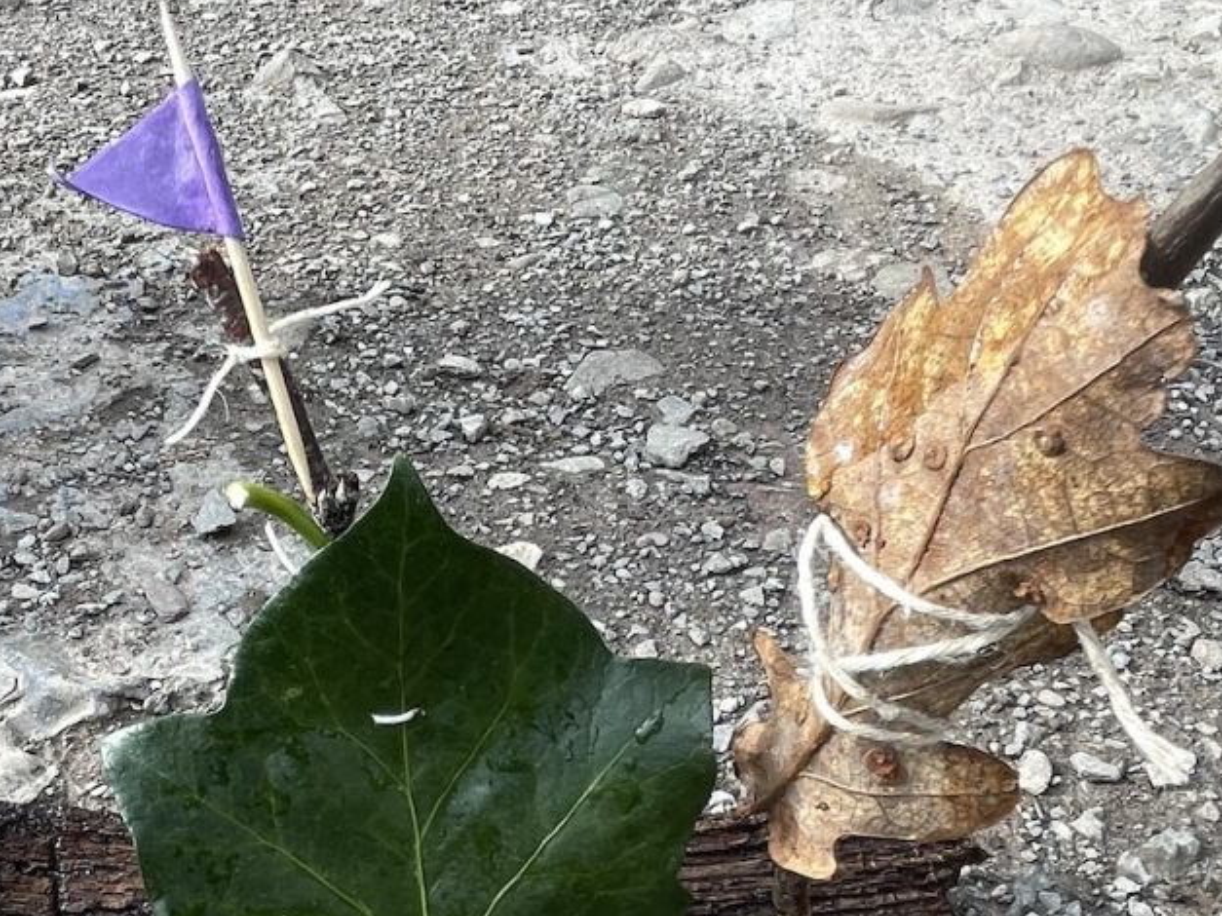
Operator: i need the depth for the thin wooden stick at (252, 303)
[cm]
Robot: 34.8 centimeters.
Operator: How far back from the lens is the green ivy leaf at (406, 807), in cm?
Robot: Roughly 35.9 centimeters.
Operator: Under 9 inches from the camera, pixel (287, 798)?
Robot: No
